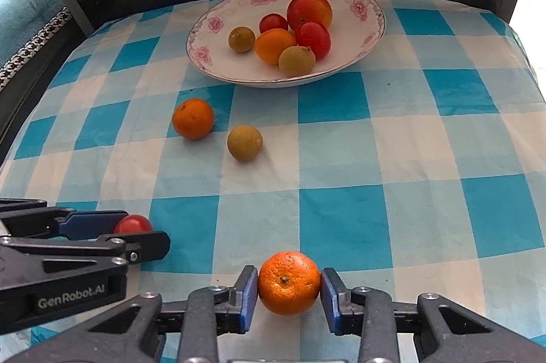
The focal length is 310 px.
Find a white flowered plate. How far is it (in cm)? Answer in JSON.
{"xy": [357, 26], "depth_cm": 25.3}
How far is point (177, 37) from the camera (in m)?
0.31
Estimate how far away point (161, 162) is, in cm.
23.2
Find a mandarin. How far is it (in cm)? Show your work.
Location: (290, 280)
Edges: (289, 251), (289, 314)
Apparent size = 314 − 251 = 63 px
Real size ≈ 2.9 cm
Depth = focal length × real size ÷ apparent size = 310 × 2.9 ÷ 63 = 14.3 cm
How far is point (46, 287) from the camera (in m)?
0.09
